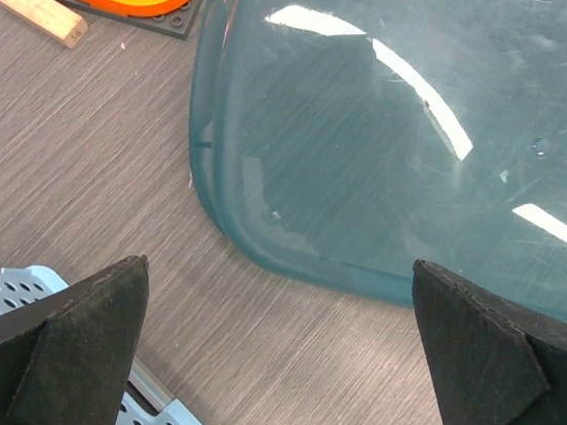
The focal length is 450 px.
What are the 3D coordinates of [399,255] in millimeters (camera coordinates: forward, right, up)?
(328, 85, -32)

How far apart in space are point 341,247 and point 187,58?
7.71 inches

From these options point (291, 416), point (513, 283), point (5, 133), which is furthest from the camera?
point (5, 133)

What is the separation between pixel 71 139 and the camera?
1.140ft

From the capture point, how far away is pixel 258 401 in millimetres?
307

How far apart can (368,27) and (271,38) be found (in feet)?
0.270

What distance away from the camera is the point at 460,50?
367 millimetres

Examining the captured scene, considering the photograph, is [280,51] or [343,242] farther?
[280,51]

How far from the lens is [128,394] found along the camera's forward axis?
0.902 feet

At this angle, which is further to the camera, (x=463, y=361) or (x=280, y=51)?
(x=280, y=51)

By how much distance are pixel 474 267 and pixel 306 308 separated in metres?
0.127

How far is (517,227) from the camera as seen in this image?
1.100 ft

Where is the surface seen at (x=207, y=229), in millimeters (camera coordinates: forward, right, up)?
(333, -56, -13)

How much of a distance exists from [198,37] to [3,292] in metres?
0.234

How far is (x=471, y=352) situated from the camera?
0.102 meters

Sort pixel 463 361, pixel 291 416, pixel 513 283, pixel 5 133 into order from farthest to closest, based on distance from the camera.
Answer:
pixel 5 133, pixel 513 283, pixel 291 416, pixel 463 361

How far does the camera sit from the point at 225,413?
0.305m

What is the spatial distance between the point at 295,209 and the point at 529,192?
0.181 m

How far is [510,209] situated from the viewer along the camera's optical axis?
1.111 feet

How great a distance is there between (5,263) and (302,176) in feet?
0.744

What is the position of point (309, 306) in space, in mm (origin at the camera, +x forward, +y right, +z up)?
(322, 19, -67)

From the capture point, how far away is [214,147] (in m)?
0.341

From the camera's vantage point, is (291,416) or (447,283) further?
(291,416)
